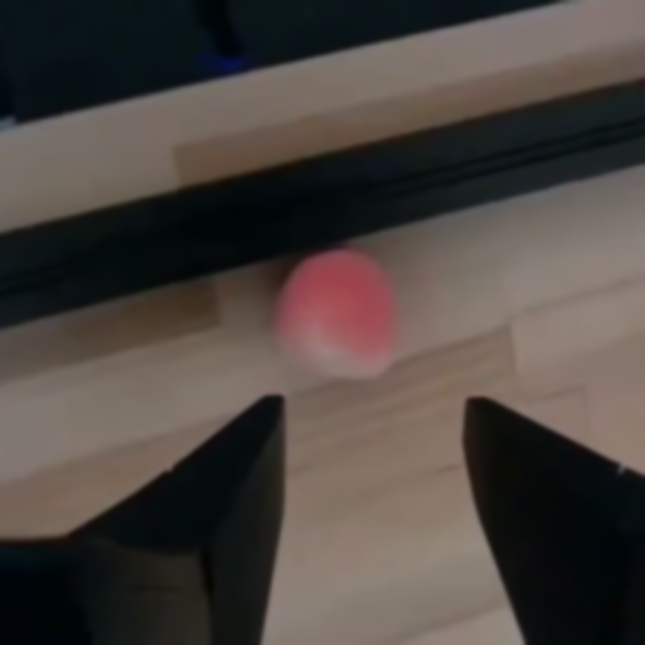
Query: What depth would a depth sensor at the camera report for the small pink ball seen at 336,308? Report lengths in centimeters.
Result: 12.4
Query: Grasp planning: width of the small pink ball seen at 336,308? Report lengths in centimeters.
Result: 2.7
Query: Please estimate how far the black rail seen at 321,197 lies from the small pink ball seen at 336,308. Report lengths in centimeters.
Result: 2.7
